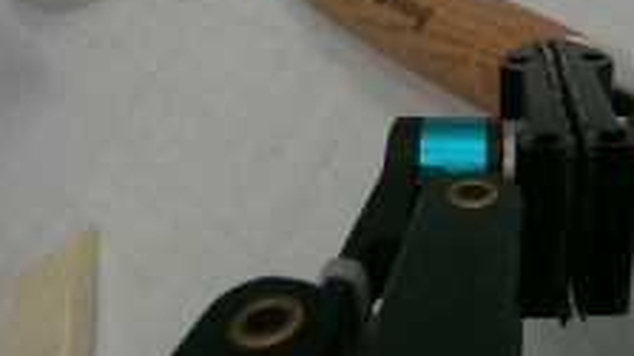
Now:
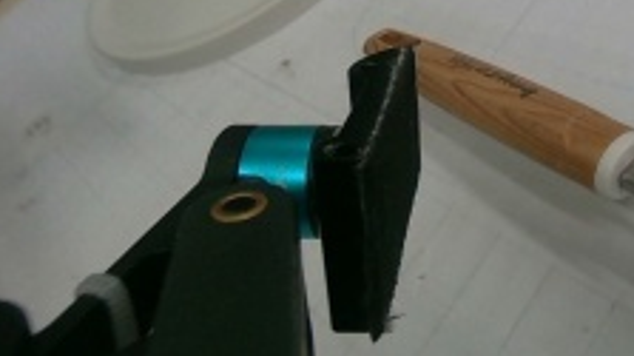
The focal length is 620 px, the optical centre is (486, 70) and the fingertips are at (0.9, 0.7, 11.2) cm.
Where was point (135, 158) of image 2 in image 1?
[53, 100]
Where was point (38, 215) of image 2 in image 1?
out of view
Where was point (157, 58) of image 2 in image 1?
out of view
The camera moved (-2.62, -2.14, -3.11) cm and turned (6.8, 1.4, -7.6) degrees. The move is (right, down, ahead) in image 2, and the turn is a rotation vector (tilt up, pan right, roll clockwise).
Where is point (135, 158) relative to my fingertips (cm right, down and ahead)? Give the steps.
In image 1: (53, 100)
Lens distortion: small
Without the rotation = (53, 100) rotated by (-6.8, -1.4, 7.6) degrees = (22, 115)
Disparity in x = 22 − 135 = -113 px
Pixels from centre = 22 − 486 = -464 px
Depth = (focal length × move right − pixels from centre × move ahead) ÷ disparity = (620 × (-2.62) − (-464) × (-3.11)) ÷ (-113) = (-1624.4 − 1443.04) ÷ (-113) = -3067.44 ÷ (-113) = 27.1 cm
Right of the camera ≈ -15.5 cm
Down from the camera ≈ 3.9 cm
From the fingertips = (right, down, depth) − fingertips = (-15.5, 3.9, 27.1) − (0.9, 0.7, 11.2) = (-16.4, 3.2, 15.9) cm
Would the fingertips close on that exact spot? no
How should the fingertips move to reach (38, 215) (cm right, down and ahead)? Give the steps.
In image 1: out of view, so can't triangulate
Depth ≈ 27.0 cm
Right of the camera ≈ -19.7 cm
Down from the camera ≈ 6.4 cm
From the fingertips = (right, down, depth) − fingertips = (-19.7, 6.4, 27.0) − (0.9, 0.7, 11.2) = (-20.6, 5.7, 15.8) cm
Would the fingertips close on that exact spot? no
